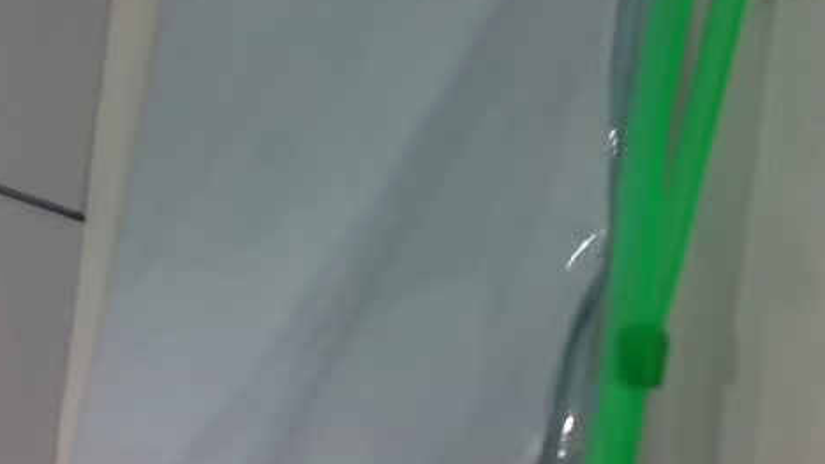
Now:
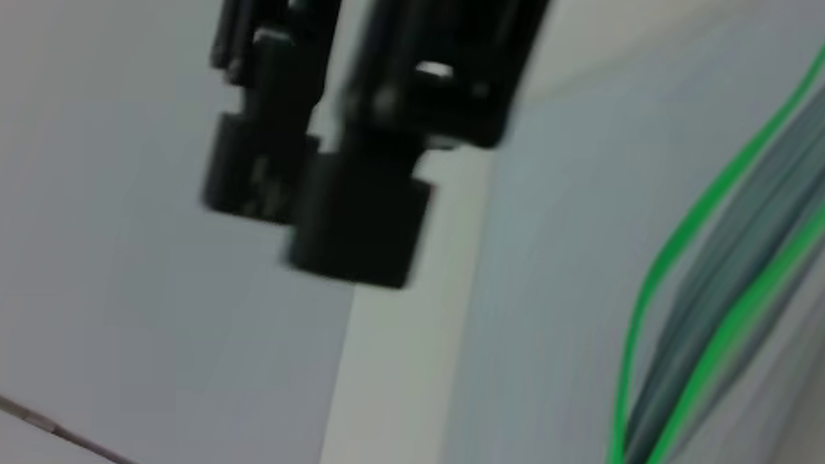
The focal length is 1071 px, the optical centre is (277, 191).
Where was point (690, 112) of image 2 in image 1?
out of view
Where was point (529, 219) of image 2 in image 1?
out of view
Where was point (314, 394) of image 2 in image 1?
[83, 63]
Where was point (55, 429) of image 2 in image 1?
out of view
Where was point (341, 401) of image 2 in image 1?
[113, 69]
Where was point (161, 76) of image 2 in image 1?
out of view
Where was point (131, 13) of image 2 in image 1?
out of view
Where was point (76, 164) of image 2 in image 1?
out of view
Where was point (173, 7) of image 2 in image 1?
out of view
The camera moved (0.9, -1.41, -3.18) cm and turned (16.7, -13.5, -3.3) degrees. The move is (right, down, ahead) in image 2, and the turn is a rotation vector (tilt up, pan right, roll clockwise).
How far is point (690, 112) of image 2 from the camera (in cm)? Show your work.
In image 1: out of view, so can't triangulate
Depth by eye ≈ 39.3 cm
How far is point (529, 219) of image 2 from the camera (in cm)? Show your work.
In image 1: out of view, so can't triangulate
Depth by eye ≈ 44.0 cm
